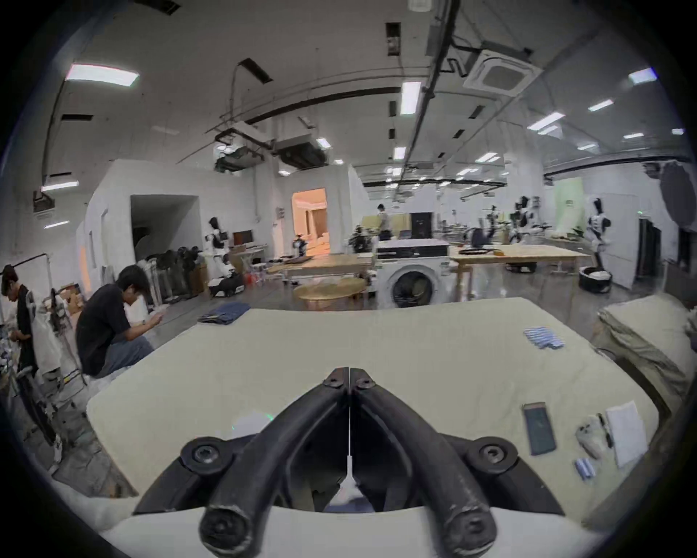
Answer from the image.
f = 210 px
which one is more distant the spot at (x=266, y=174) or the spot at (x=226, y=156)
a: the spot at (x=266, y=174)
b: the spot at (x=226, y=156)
a: the spot at (x=266, y=174)
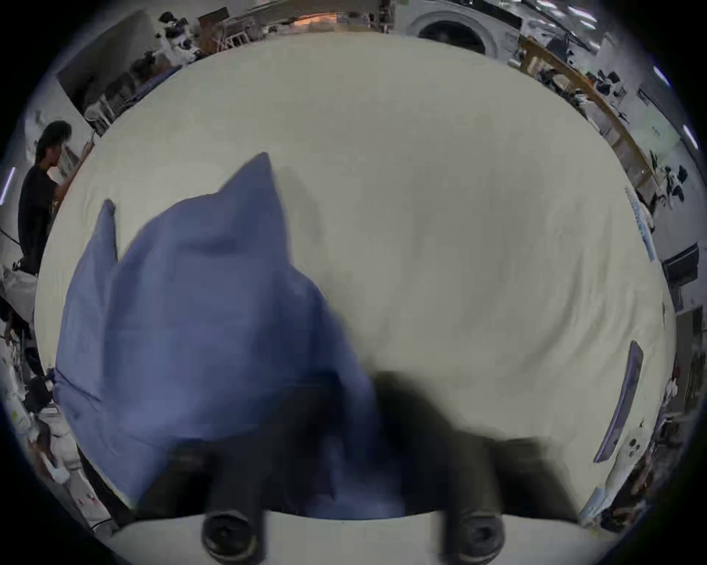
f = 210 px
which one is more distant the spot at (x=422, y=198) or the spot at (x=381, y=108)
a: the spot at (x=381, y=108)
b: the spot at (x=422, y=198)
a: the spot at (x=381, y=108)
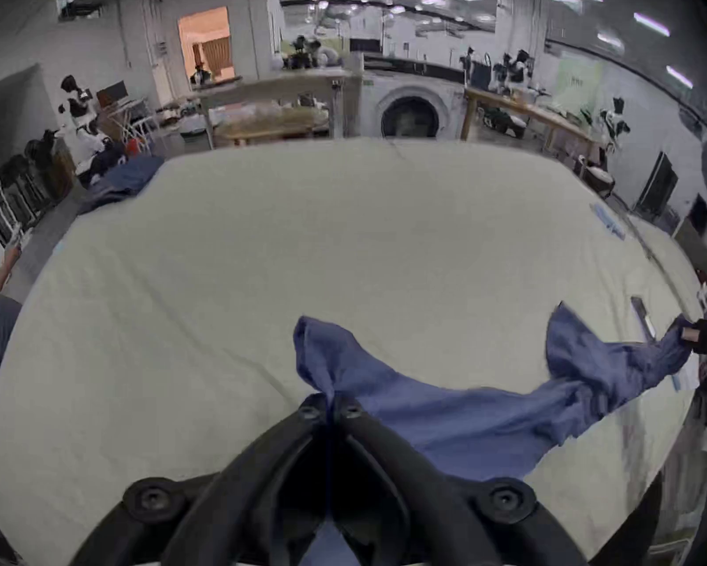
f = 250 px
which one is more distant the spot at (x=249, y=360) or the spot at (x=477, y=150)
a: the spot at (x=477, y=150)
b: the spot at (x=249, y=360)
a: the spot at (x=477, y=150)
